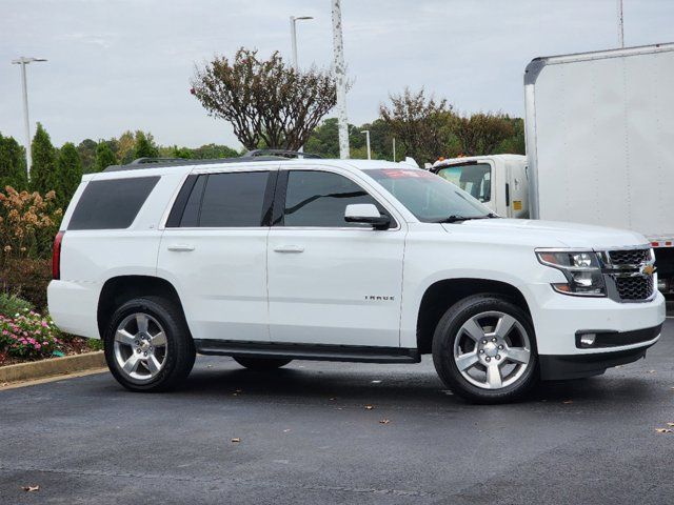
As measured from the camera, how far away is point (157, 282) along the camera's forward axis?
33.1ft

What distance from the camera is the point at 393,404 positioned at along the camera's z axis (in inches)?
354

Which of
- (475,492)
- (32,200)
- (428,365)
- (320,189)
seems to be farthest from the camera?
(32,200)

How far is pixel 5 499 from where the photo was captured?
6.20 m

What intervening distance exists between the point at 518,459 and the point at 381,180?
10.9ft

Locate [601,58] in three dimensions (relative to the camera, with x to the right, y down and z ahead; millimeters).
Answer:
(3638, -2669, 15359)

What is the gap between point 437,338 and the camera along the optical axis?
28.3 feet

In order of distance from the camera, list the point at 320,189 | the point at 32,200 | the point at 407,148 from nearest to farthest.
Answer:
the point at 320,189
the point at 32,200
the point at 407,148

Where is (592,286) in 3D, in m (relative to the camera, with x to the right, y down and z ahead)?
(1.90, 0.25, 8.32)

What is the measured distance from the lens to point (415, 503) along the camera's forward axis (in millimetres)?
5742

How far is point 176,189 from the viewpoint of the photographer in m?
10.0

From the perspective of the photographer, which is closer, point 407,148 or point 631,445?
point 631,445

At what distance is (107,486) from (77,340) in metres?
6.92

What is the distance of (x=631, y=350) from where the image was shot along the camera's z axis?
843 cm

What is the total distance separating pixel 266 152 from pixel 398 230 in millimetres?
2116

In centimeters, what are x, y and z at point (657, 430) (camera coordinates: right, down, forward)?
(210, 117, 733)

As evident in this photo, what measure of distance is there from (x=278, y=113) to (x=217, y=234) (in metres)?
25.5

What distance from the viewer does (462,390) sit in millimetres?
8633

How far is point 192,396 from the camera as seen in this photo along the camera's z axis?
32.3 ft

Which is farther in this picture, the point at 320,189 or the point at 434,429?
the point at 320,189

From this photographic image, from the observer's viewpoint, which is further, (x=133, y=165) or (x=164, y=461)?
(x=133, y=165)

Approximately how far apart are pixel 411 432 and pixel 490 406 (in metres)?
1.11

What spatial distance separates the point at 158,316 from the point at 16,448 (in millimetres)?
2420
